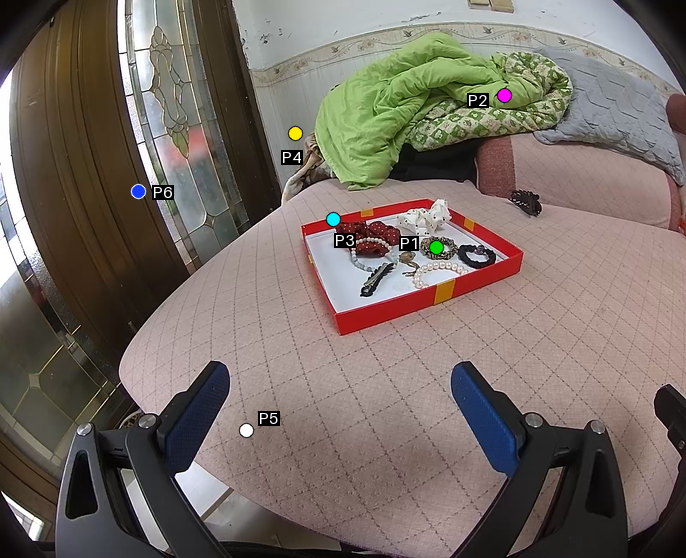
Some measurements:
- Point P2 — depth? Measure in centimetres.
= 46.0
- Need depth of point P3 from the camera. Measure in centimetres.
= 48.0
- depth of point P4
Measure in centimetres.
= 105.4
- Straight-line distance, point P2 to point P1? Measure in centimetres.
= 53.9
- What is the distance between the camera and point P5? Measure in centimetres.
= 20.2
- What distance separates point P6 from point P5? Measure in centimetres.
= 77.5
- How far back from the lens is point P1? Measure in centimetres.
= 38.0
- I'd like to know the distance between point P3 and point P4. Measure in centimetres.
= 83.9
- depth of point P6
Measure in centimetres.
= 58.7
